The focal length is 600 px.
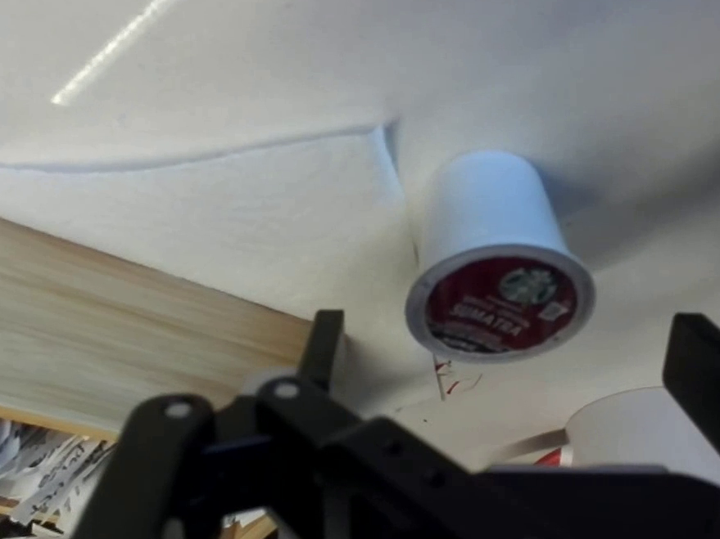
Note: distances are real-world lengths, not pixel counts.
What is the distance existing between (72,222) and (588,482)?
6.81 inches

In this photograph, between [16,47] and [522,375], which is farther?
[522,375]

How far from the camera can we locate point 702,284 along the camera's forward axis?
212 millimetres

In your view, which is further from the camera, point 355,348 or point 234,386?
point 355,348

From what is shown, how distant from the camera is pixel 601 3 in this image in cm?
13.9

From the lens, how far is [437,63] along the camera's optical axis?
151mm

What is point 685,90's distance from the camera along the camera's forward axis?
154mm

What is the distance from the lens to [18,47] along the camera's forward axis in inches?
6.08

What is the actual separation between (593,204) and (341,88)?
0.284 ft

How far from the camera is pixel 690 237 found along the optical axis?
194 millimetres

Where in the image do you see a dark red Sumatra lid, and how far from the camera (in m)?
(501, 303), 0.154 m

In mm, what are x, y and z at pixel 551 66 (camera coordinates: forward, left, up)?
(151, -49, 52)

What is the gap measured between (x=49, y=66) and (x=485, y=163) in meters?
0.117

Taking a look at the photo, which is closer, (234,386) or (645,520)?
(645,520)

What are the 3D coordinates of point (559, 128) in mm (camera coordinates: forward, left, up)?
(165, -55, 39)

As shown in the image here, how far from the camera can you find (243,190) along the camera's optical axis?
18.3cm

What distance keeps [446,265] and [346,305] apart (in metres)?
0.087

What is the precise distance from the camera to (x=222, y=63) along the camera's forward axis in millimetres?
155
